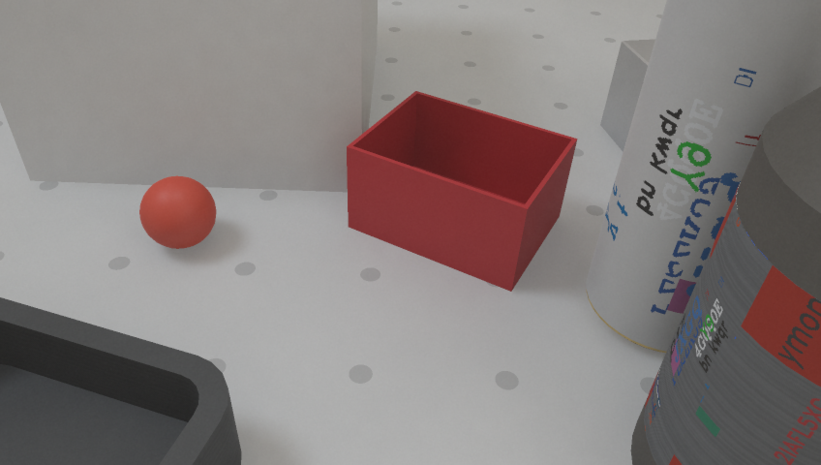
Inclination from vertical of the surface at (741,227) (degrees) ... 1
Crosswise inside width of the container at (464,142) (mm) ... 51
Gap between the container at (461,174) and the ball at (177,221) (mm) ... 51
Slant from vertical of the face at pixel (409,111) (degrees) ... 0
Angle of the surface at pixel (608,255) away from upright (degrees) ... 0
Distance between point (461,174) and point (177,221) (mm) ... 123
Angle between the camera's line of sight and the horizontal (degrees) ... 39
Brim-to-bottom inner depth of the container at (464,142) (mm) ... 37
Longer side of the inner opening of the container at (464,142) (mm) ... 69
